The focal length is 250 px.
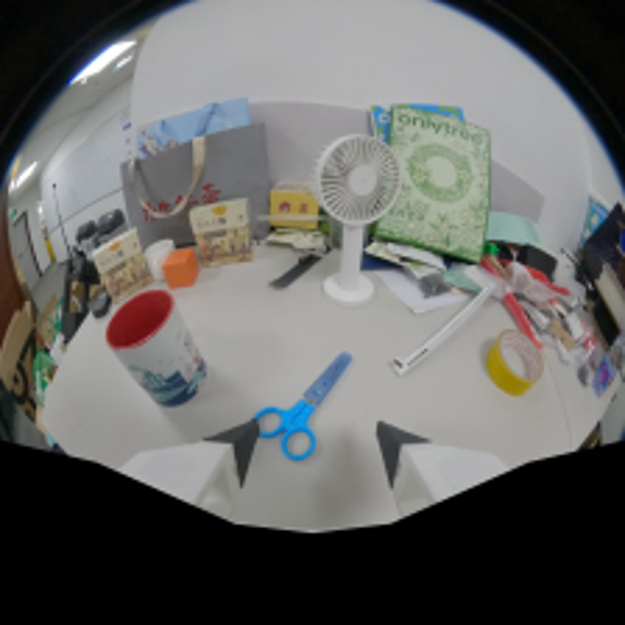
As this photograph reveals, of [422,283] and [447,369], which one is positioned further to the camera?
[422,283]

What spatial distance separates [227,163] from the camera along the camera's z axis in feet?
1.12

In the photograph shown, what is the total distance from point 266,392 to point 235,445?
13.5cm

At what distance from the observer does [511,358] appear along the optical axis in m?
0.23

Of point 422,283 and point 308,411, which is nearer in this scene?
point 308,411

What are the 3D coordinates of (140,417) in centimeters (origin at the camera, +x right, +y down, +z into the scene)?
(-18.6, 11.2, 19.7)

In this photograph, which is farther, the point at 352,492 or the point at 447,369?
the point at 447,369

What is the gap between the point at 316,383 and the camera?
230 mm

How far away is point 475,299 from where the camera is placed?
280 mm

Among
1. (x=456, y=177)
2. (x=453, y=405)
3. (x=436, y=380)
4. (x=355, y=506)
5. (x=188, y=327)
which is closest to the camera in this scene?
(x=355, y=506)

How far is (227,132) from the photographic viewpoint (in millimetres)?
299

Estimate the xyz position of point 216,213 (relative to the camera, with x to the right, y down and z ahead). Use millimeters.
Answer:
(-154, -161, 345)

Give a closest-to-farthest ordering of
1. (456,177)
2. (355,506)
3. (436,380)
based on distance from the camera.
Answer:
(355,506) → (436,380) → (456,177)

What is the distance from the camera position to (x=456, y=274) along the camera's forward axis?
333mm

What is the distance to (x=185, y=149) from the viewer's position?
288 mm

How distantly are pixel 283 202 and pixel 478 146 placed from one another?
0.40 metres

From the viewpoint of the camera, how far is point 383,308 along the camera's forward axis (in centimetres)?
31.9

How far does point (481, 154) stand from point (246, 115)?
449mm

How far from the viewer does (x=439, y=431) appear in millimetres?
188

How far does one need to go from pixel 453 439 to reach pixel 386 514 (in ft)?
0.31

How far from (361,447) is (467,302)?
27.4cm

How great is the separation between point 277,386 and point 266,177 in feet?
1.27

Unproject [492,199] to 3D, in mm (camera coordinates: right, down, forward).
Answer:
(480, -307, 457)
